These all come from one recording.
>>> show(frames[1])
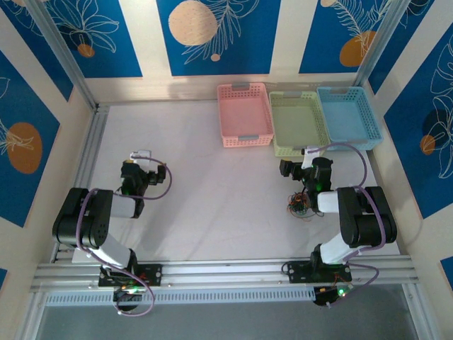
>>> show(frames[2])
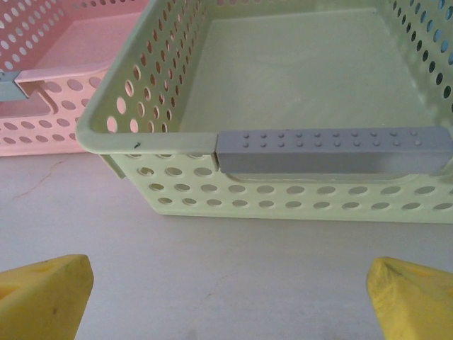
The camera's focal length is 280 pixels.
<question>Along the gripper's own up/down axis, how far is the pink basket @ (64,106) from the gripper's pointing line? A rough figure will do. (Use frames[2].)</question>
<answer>1 inch up</answer>
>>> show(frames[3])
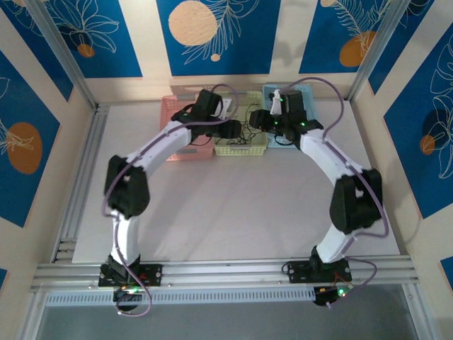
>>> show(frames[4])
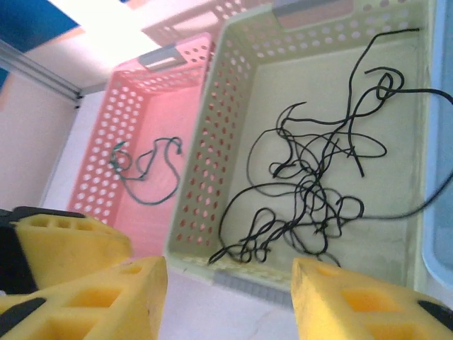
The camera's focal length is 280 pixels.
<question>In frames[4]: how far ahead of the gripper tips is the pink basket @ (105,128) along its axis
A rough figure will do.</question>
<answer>14 inches</answer>
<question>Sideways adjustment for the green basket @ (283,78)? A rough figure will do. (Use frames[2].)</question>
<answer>2 inches to the right</answer>
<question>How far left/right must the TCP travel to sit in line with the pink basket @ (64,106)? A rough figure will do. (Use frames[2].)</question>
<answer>4 inches to the left</answer>
